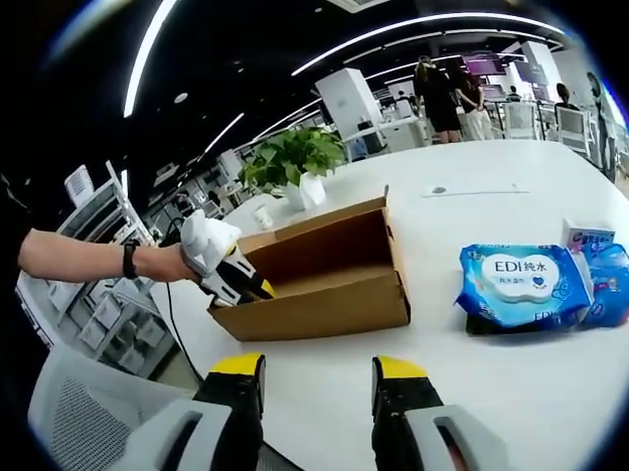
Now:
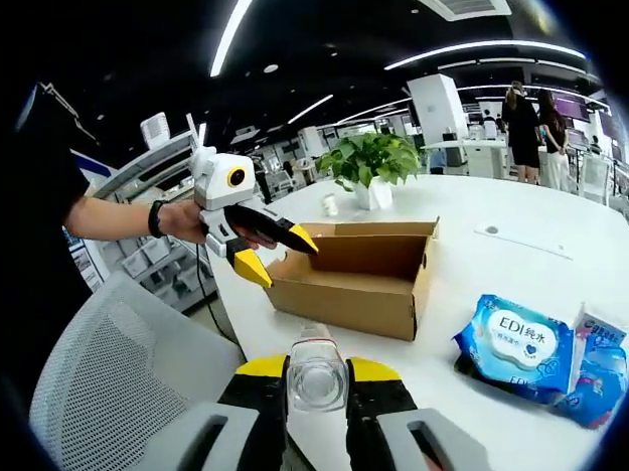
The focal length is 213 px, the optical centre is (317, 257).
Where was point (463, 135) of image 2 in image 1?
[378, 120]
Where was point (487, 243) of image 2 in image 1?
[440, 202]
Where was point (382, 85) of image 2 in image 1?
[291, 92]
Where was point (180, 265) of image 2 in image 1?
[135, 323]
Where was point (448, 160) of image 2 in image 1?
[368, 148]
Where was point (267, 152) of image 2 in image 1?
[190, 187]
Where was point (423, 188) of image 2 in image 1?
[354, 174]
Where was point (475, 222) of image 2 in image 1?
[420, 189]
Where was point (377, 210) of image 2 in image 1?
[313, 208]
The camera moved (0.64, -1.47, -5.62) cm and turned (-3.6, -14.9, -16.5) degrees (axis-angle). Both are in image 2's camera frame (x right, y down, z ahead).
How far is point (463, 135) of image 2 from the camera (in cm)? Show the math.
Same point in image 1: (378, 120)
Lens distortion: too large to triangulate
Depth ~ 370.6 cm
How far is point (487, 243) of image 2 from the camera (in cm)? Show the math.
Same point in image 1: (440, 202)
Lens distortion: too large to triangulate
Depth ~ 37.8 cm
